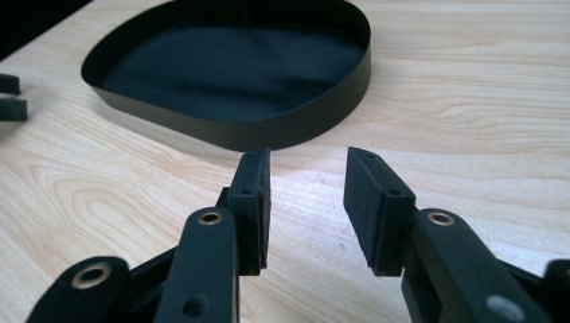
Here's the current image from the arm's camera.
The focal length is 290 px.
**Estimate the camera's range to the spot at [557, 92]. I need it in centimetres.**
Around 16.9 centimetres.

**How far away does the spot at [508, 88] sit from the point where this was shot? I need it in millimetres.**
Around 180 millimetres.

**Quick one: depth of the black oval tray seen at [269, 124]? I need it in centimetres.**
Around 17.5 centimetres.

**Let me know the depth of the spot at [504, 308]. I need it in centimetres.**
Around 4.5 centimetres.

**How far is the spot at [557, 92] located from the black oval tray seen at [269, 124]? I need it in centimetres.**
Around 16.9 centimetres.

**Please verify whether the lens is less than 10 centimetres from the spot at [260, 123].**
No.

